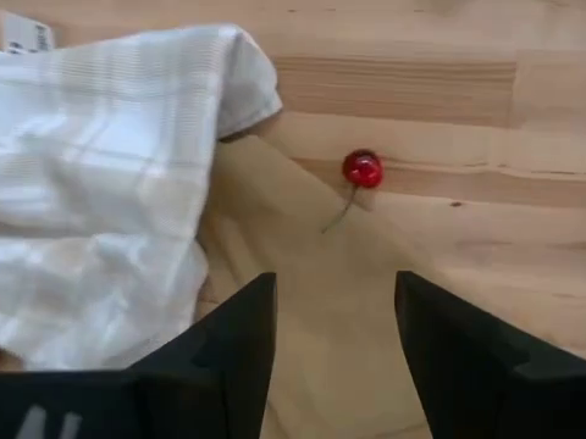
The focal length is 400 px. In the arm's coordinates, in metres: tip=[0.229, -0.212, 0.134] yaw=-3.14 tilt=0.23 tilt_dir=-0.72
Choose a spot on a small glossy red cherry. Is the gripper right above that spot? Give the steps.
Small glossy red cherry: at (361, 170)
Going straight down, the gripper lands at: (360, 202)
Error right in the picture ≈ 0.000 m
Error up in the picture ≈ 0.021 m
Picture right, in the arm's axes = (cos(yaw), sin(yaw)) = (cos(-3.14), sin(-3.14)) = (-1.000, -0.002)
Picture up, in the arm's axes = (-sin(yaw), cos(yaw)) = (0.002, -1.000)
Move = error right × picture right + error up × picture up = 0.000 × (-1.000, -0.002) + 0.021 × (0.002, -1.000) = (0.000, -0.021) m
Target = tip + move = (0.229, -0.212) + (0.000, -0.021) = (0.229, -0.233) m
Length of the move = √(0.000² + (-0.021)²) = 0.021 m
Lined up (within 0.02 m)? 0.021 ≥ 0.02, so no
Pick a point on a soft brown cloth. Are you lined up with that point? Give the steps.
Soft brown cloth: at (321, 304)
Going straight down, the gripper lands at: (360, 202)
Error right in the picture ≈ -0.022 m
Error up in the picture ≈ -0.065 m
Picture right, in the arm's axes = (cos(yaw), sin(yaw)) = (cos(-3.14), sin(-3.14)) = (-1.000, -0.002)
Picture up, in the arm's axes = (-sin(yaw), cos(yaw)) = (0.002, -1.000)
Move = error right × picture right + error up × picture up = -0.022 × (-1.000, -0.002) + (-0.065) × (0.002, -1.000) = (0.022, 0.065) m
Target = tip + move = (0.229, -0.212) + (0.022, 0.065) = (0.251, -0.147) m
Length of the move = √(0.022² + 0.065²) = 0.069 m
Lined up (within 0.02 m)? 0.069 ≥ 0.02, so no
